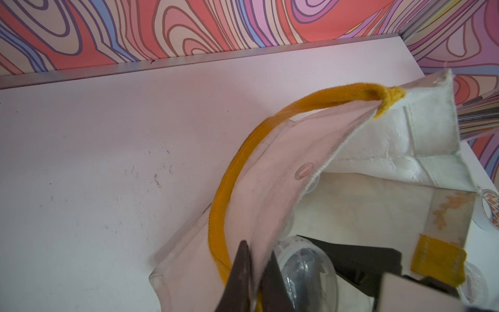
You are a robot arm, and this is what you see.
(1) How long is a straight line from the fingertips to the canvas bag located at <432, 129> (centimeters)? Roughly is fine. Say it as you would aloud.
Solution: Nineteen centimetres
